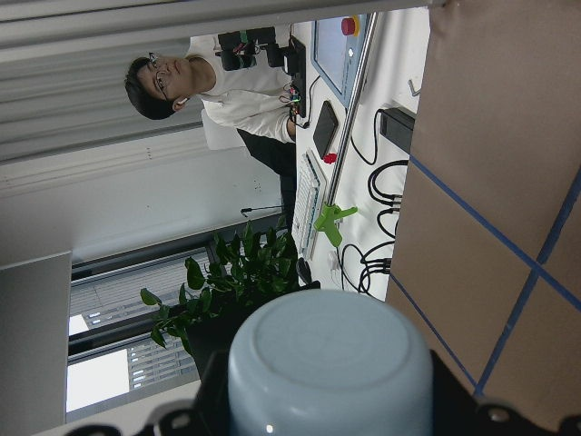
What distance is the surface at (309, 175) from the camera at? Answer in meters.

It's 1.176 m away.

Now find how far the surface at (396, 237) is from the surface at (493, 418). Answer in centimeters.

That's roughly 60.8 cm.

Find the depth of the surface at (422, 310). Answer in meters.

Around 0.677 m.

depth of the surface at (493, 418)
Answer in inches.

It's roughly 4.1 in from the lens.

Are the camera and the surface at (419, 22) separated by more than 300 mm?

Yes.

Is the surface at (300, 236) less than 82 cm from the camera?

No.

